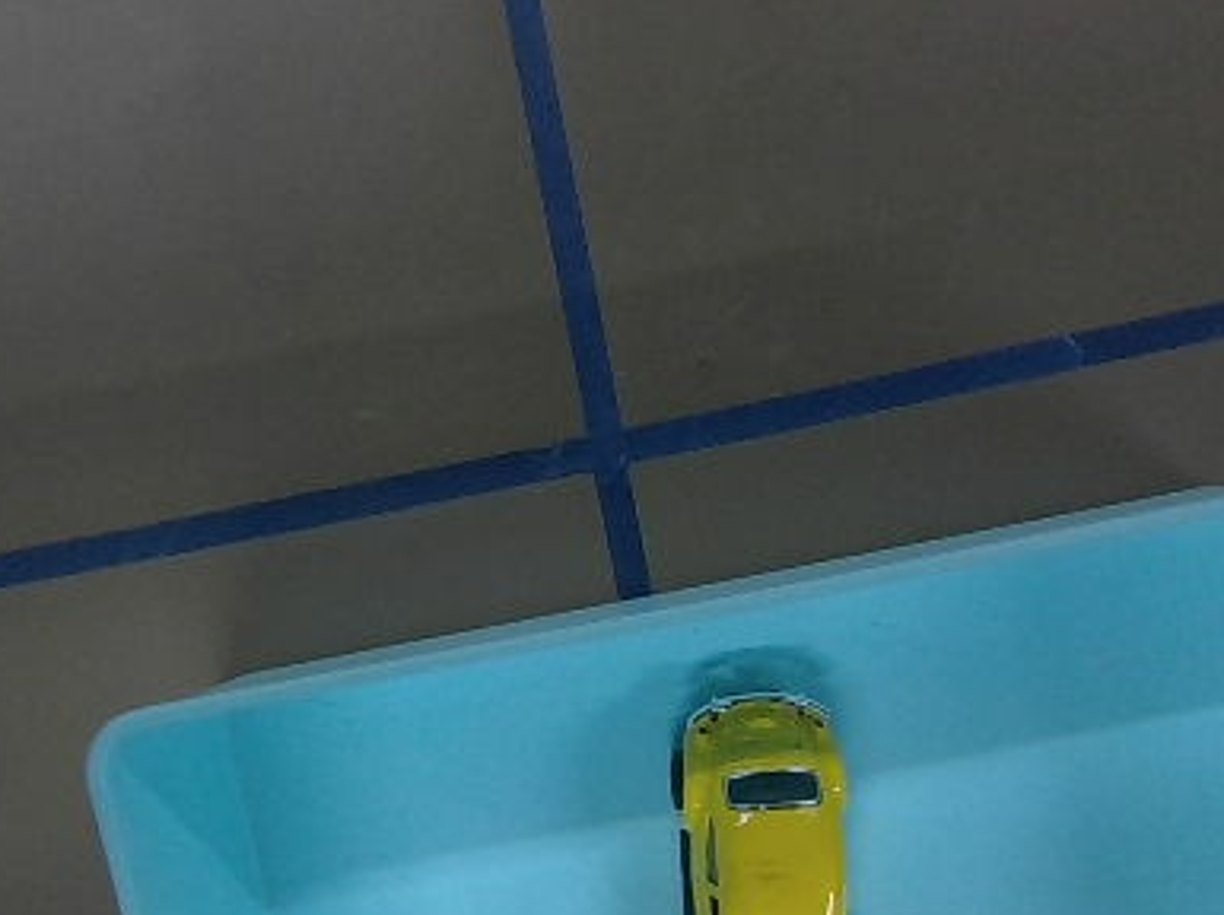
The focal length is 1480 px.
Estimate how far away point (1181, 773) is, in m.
0.439
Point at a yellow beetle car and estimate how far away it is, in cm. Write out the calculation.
Position in the image: (758, 776)
Opposite edges: (686, 885), (844, 877)
Size in the image = √((844 - 686)² + (885 - 877)²) = 158 px
Physical size ≈ 4.4 cm
Distance from the camera = focal length × physical size / size in the image = 1480 × 4.4 / 158 = 41.2 cm
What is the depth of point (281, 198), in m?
0.419
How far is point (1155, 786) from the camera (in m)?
0.439
